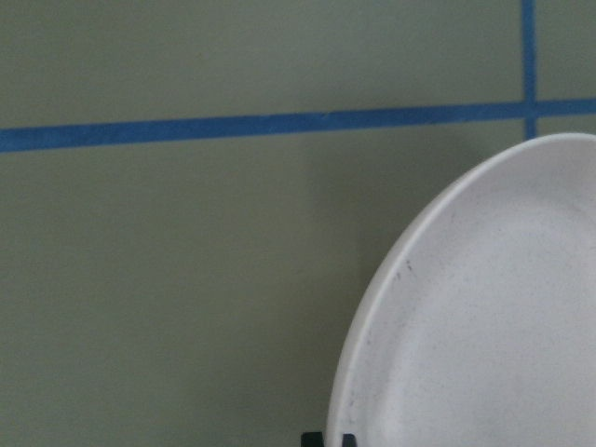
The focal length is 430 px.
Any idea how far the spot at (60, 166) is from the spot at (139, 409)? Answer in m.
0.132 m
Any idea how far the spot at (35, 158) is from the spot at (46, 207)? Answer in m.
0.024 m
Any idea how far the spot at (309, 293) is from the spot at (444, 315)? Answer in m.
0.081 m
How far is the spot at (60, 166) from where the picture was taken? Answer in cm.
21.4 cm
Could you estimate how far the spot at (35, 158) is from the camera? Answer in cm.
21.1 cm
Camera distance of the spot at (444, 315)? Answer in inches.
7.6 in
